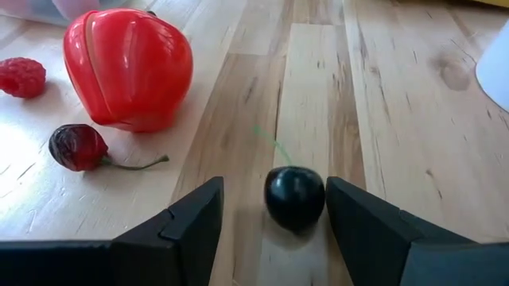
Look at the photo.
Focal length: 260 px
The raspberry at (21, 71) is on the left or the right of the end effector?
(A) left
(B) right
A
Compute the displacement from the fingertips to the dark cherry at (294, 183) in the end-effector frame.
0.5 centimeters right, then 0.8 centimeters up, then 0.9 centimeters back
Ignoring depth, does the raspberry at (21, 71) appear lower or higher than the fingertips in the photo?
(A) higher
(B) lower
A
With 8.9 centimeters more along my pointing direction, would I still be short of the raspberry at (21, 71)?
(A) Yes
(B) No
B
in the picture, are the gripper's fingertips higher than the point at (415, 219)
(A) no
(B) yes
B
